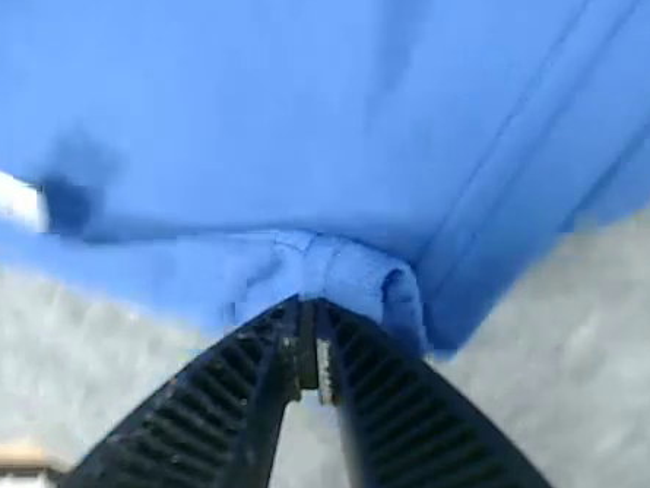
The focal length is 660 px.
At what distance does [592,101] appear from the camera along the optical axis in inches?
5.02

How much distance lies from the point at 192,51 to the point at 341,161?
0.04 meters

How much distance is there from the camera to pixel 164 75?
0.471ft

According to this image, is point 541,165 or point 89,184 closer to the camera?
point 541,165

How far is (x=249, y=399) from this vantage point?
10.5 centimetres

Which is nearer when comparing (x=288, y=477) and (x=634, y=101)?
(x=634, y=101)

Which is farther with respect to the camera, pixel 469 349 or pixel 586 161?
pixel 469 349

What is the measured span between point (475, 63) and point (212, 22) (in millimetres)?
53

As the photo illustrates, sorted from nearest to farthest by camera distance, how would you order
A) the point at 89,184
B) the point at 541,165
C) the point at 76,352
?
the point at 541,165
the point at 89,184
the point at 76,352

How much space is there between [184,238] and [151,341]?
49 mm

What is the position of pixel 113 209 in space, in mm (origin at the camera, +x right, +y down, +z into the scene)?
(-53, -9, 166)

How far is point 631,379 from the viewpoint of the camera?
17.1 cm

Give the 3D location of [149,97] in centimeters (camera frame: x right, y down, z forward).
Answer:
(-3.9, -3.2, 14.7)

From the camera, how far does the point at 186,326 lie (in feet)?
0.63

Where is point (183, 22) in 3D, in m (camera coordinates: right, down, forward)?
(-0.029, -0.045, 0.136)

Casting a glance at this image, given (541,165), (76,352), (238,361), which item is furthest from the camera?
(76,352)

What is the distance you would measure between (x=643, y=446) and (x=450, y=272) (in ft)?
0.28

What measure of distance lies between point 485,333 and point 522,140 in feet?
0.19

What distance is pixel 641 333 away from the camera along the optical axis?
0.16m

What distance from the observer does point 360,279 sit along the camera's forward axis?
14.9 centimetres

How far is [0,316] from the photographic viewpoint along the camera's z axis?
205 mm

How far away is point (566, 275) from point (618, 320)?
19 millimetres

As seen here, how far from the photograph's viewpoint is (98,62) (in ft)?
0.47
